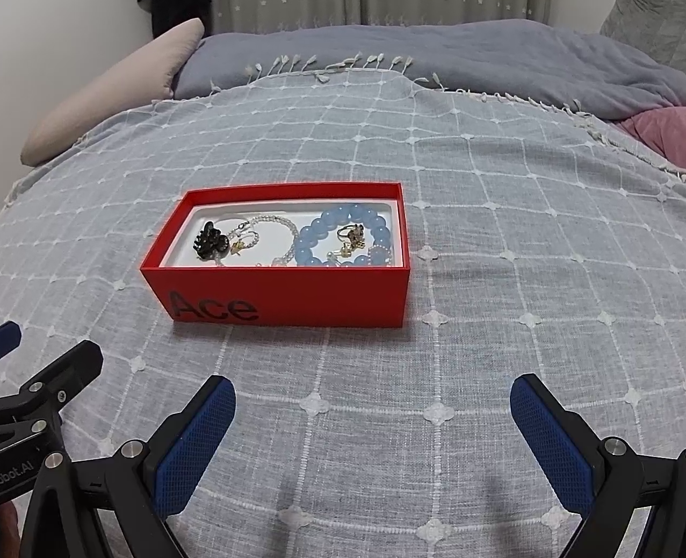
depth of pixel (x=368, y=542)
Use millimeters. Answer: 131 mm.
Looking at this photo, is pixel (x=597, y=244) or pixel (x=227, y=443) farther from where the picture was taken? Answer: Pixel (x=597, y=244).
Quick one: pixel (x=327, y=198) nearer the lens than pixel (x=450, y=158)? (yes/no) Answer: Yes.
What's the z-distance of pixel (x=623, y=434) from the camera? Use millimeters. Answer: 140 mm.
Give me the direct distance from pixel (x=403, y=268) to pixel (x=623, y=434). Use millimeters. Answer: 187 mm.
From the camera, how far is pixel (x=403, y=268)? Use millimeters. Answer: 182 mm.
How much distance lies between pixel (x=450, y=158) and pixel (x=368, y=542), point to point? Use millimeters. Answer: 394 mm.
